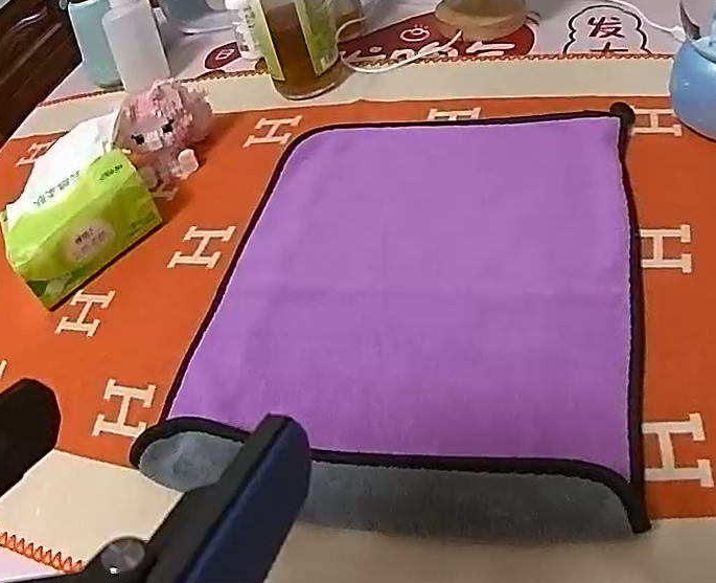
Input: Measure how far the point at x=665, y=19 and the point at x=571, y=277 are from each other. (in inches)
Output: 15
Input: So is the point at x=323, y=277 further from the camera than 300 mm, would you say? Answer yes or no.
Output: Yes.
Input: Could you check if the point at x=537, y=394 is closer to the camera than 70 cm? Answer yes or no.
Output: Yes.
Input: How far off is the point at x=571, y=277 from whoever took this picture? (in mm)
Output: 390
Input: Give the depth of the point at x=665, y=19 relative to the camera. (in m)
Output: 0.58
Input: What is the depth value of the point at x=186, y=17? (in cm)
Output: 81
